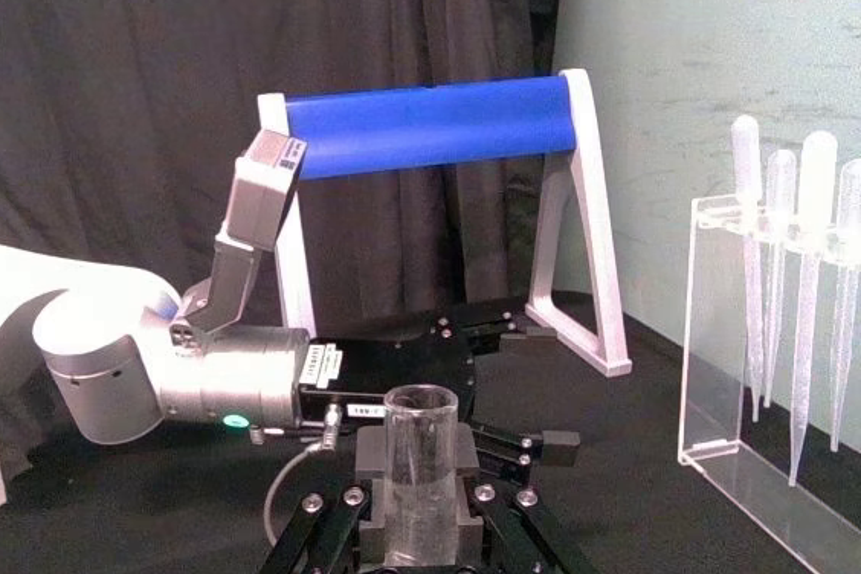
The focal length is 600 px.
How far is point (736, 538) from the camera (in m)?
0.351
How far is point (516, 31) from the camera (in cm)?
84.4
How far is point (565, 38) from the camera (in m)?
1.278
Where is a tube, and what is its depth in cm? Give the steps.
Position in the image: (419, 445)
Endpoints: (383, 476), (457, 476)
Size in pixels = 457 - 383 = 74 px
Physical size ≈ 1.8 cm
Depth = focal length × physical size / size in pixels = 600 × 1.8 / 74 = 14.6 cm
